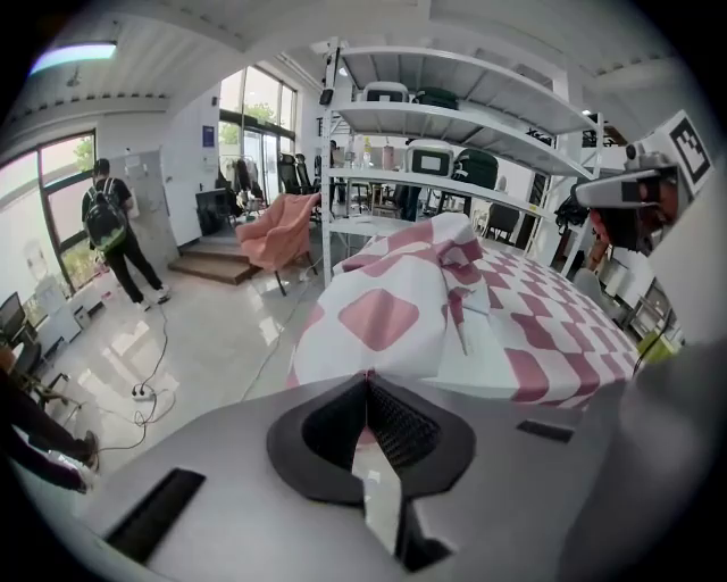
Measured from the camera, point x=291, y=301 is 4.8 ft away.
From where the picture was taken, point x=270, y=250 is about 4.3 ft away.
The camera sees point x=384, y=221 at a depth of 4.7 ft.
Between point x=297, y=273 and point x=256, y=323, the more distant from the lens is point x=297, y=273.
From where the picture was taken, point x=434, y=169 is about 3.0 ft away.
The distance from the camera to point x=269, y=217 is 5.4 ft.
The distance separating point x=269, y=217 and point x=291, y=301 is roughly 3.3 ft.
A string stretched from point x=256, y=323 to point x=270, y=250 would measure 2.0 ft.
